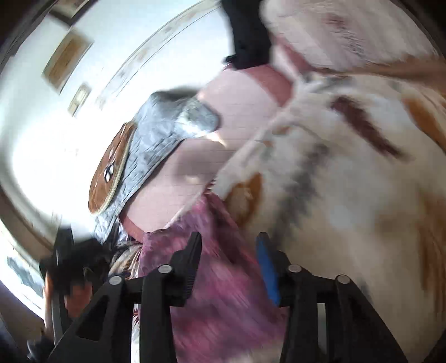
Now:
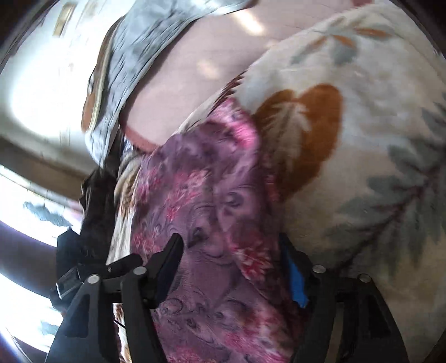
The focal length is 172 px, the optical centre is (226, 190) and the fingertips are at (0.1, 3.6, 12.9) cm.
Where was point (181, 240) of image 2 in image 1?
[200, 240]
